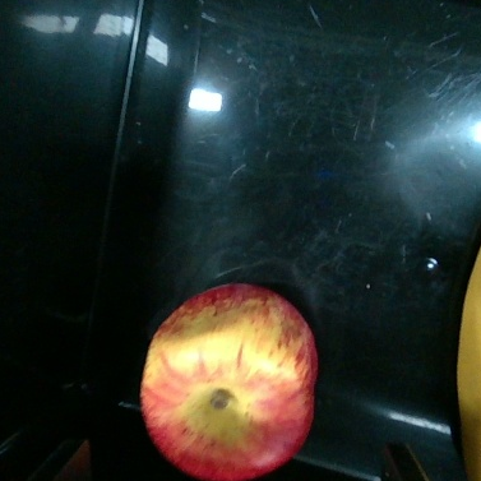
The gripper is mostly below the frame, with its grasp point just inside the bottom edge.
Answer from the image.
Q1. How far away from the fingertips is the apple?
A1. ~2.9 centimeters

